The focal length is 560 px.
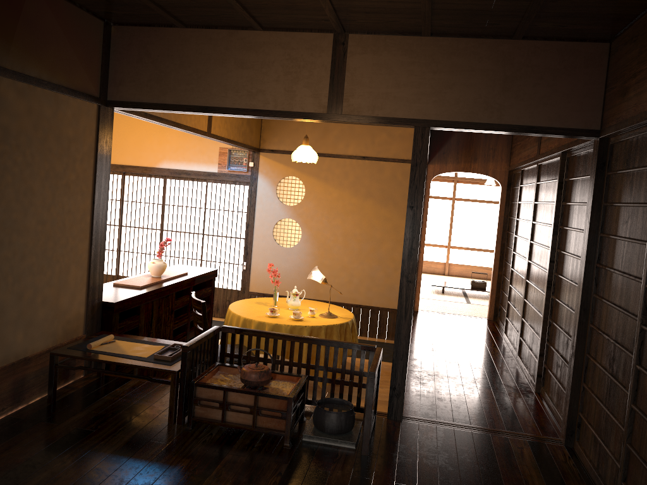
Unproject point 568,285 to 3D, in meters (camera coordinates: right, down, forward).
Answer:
(1.84, 0.44, 4.20)

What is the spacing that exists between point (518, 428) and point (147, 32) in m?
3.84

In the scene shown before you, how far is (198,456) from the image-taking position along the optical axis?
122 inches

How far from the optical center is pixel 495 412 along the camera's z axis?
163 inches

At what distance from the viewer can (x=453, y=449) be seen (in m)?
3.46

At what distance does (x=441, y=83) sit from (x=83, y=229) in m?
2.70

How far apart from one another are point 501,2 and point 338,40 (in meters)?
1.17

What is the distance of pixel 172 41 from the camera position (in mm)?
4017

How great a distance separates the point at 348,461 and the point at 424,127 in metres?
2.13

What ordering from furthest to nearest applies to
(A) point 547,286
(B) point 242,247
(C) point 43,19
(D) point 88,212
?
(B) point 242,247, (A) point 547,286, (D) point 88,212, (C) point 43,19

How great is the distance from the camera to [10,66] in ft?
10.4

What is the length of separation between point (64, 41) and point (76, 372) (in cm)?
230

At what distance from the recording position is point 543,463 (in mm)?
3365

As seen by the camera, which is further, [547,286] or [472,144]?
[472,144]

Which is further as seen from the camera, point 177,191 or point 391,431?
point 177,191

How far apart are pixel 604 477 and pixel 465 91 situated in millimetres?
2420

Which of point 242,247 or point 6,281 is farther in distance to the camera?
point 242,247

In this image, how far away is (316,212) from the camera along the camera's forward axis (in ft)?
25.7

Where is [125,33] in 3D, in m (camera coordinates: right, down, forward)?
(-1.44, -1.40, 4.08)

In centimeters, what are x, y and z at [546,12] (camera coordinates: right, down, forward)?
(123, -118, 311)

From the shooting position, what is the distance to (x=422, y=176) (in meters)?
3.74

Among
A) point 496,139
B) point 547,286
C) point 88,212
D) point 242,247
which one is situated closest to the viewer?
point 88,212

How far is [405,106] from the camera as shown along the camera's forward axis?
3.74 meters
